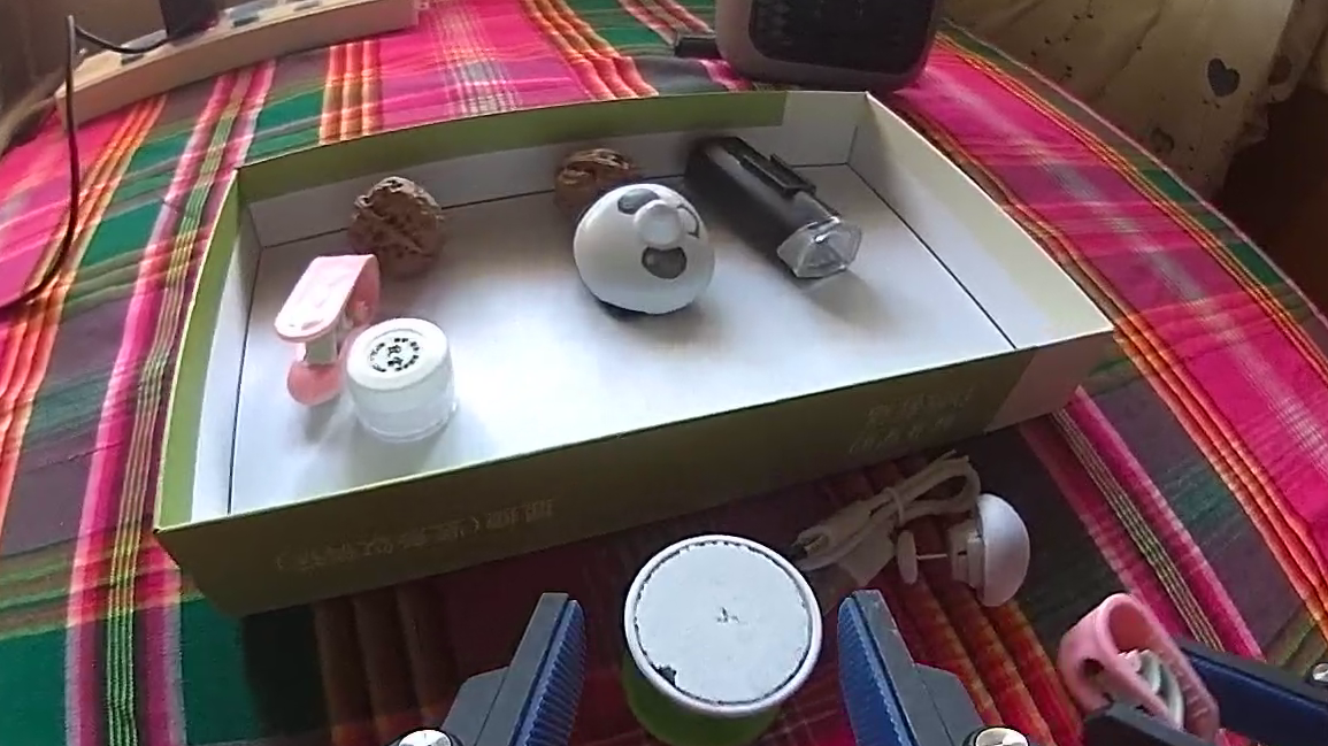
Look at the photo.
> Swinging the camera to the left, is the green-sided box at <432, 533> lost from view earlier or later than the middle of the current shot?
Later
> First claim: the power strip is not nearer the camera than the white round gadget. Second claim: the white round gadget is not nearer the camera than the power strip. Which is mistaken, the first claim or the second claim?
The second claim
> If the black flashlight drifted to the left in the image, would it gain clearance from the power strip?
No
